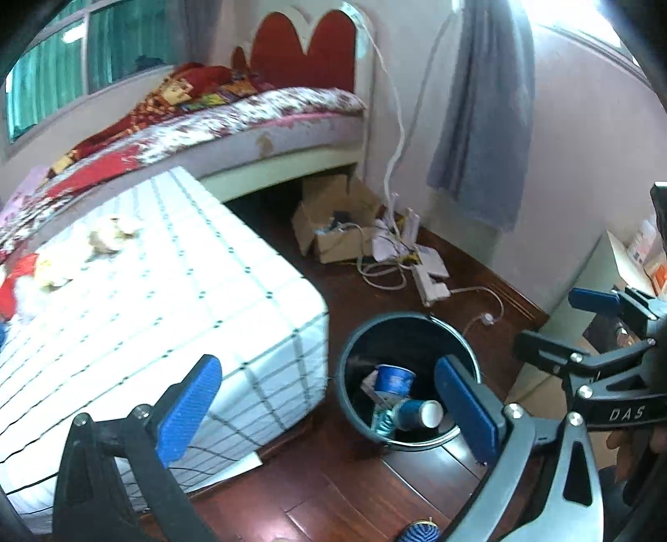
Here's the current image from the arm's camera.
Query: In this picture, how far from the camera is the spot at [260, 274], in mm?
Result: About 213 millimeters.
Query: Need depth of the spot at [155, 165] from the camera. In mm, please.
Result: About 484 millimeters.
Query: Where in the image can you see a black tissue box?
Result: Not in view.
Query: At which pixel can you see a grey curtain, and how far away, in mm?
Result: [483, 124], 433 millimeters
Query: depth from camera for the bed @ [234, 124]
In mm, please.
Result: About 570 millimeters.
